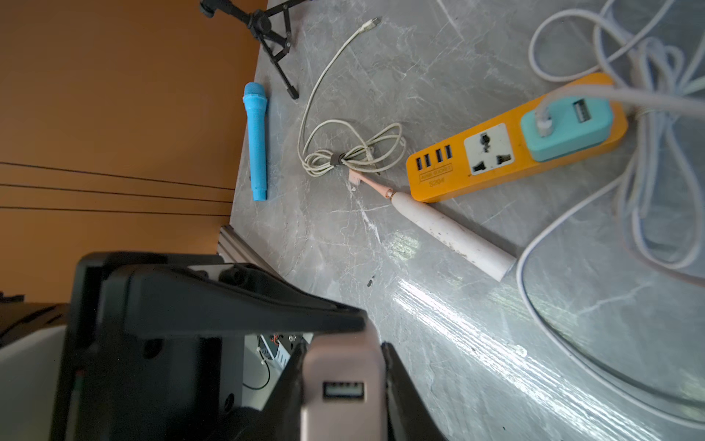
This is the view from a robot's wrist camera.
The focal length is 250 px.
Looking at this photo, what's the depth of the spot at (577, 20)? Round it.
I'd say 0.21m.
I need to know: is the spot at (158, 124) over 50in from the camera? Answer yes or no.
No.
